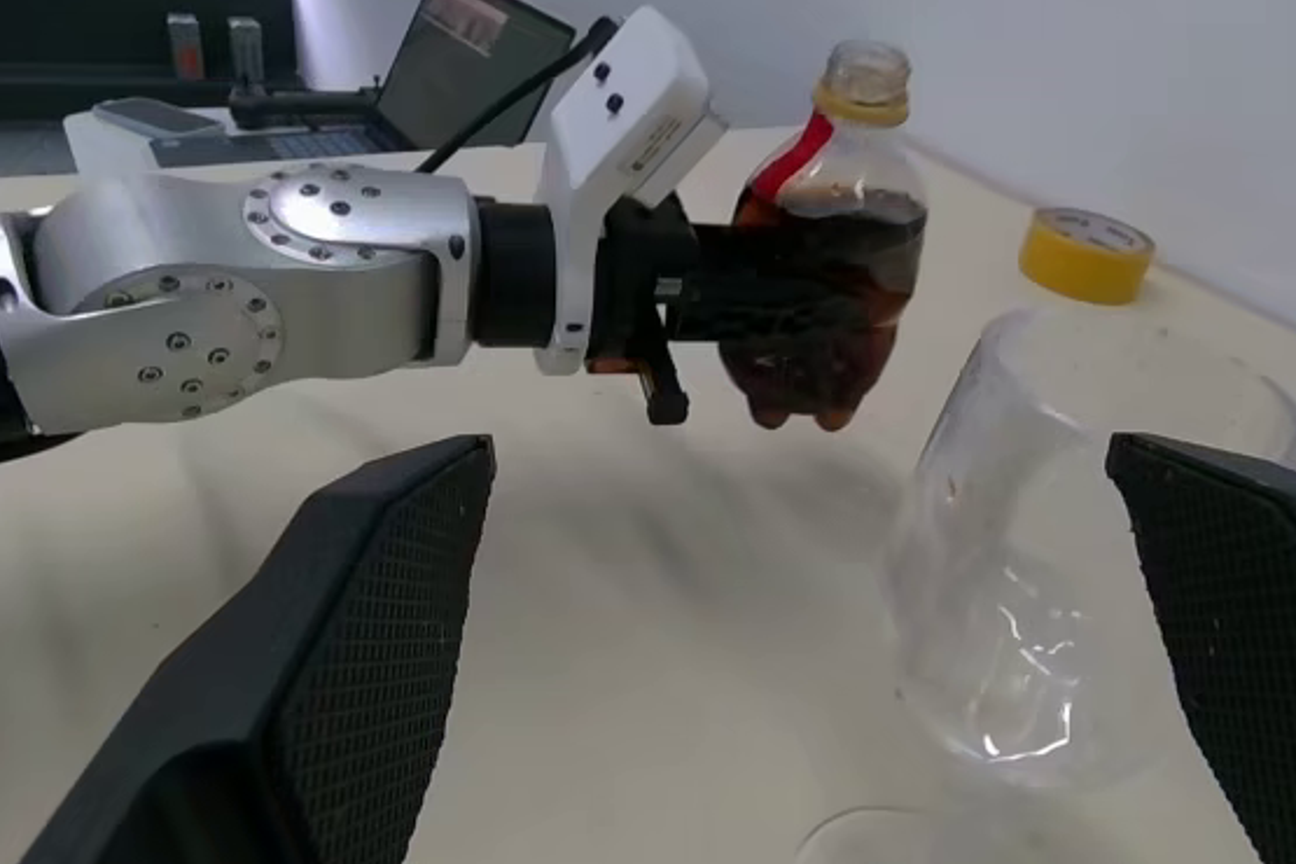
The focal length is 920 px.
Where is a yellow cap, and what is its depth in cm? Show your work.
Pixel: (1089, 258)
Edge pixels: (1026, 236), (1143, 275)
Span in the image = √((1143 - 1026)² + (275 - 236)²) = 123 px
True span ≈ 8.2 cm
Distance = focal length × true span / span in the image = 920 × 8.2 / 123 = 61.3 cm
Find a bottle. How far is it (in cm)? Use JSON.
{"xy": [846, 199], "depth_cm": 29.5}
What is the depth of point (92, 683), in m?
0.27
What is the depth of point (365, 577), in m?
0.07
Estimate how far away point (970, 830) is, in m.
0.27
